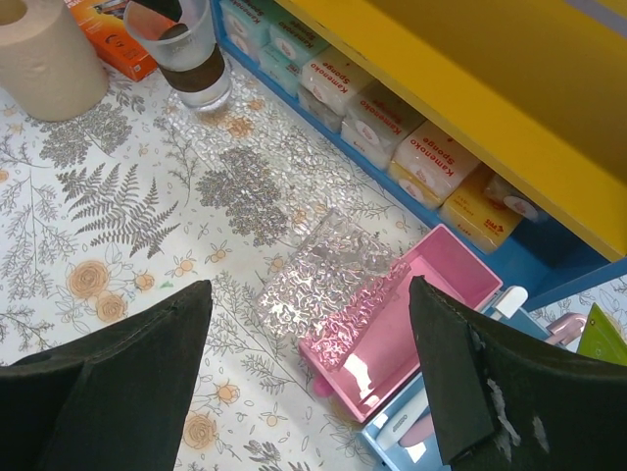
Q: Camera-to-pink bin @ <384, 360> range?
A) 36.3 centimetres B) 20.9 centimetres C) 63.2 centimetres
A: A) 36.3 centimetres
Q: How much do the fingers need to go left or right to get in line with the pink bin @ <384, 360>?
A) left 6.8 centimetres B) right 6.8 centimetres
A: B) right 6.8 centimetres
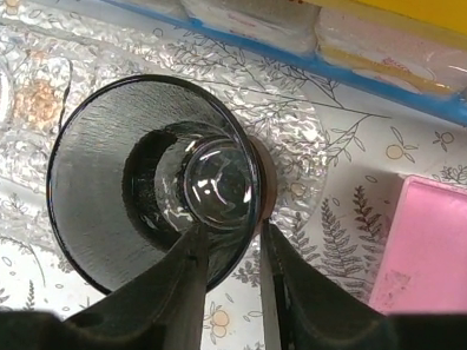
Q: Camera-to-pink bin @ <466, 251> range?
A) 5.6 centimetres B) 11.5 centimetres C) 23.8 centimetres
A: C) 23.8 centimetres
Q: How much do the fingers need to go left or right to get in line with the pink bin @ <466, 251>?
A) left 12.0 centimetres B) right 12.0 centimetres
A: B) right 12.0 centimetres
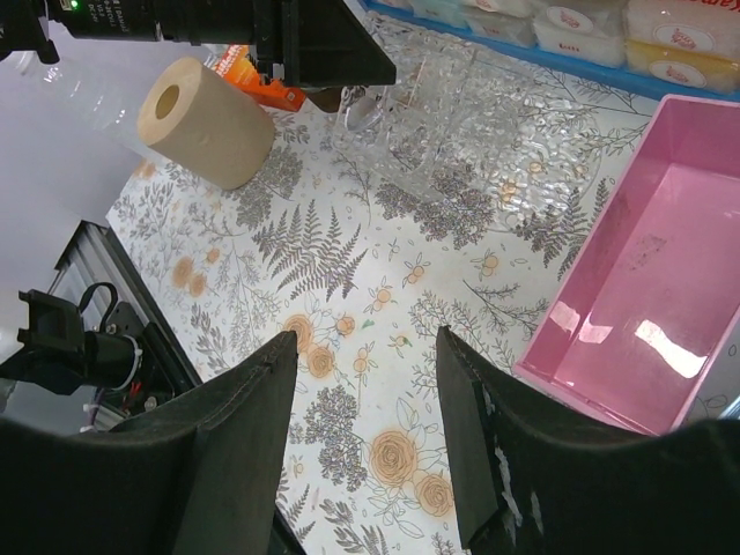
Q: Camera-to-paper roll @ <197, 118> range?
A) 136.0 centimetres B) 78.3 centimetres C) 26.0 centimetres D) 45.1 centimetres
A: D) 45.1 centimetres
Q: How much do the fingers need to go left or right to get in line with the paper roll @ <197, 118>?
A) left 17.3 centimetres B) right 17.3 centimetres
A: A) left 17.3 centimetres
